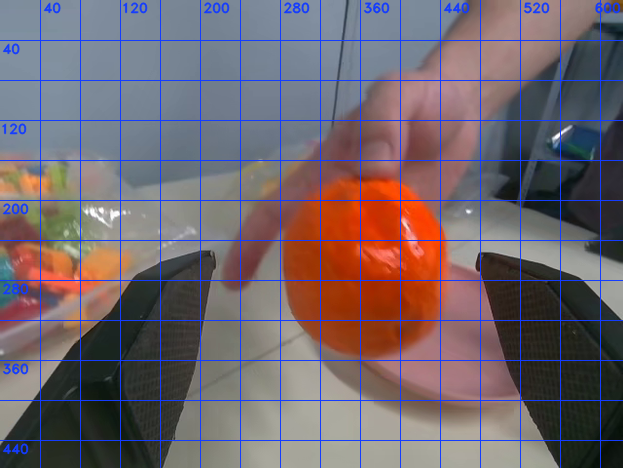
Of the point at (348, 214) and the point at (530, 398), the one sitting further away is the point at (348, 214).
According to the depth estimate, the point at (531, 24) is 23.0 cm from the camera.
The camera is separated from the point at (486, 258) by 9.7 cm.
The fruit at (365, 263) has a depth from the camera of 10.0 cm.
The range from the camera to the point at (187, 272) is 8.3 cm.
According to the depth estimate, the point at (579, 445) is 6.5 cm from the camera.
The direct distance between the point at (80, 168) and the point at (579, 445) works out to 48.5 cm.
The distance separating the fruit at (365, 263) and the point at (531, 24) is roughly 22.2 cm.
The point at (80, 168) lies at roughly 42.7 cm from the camera.
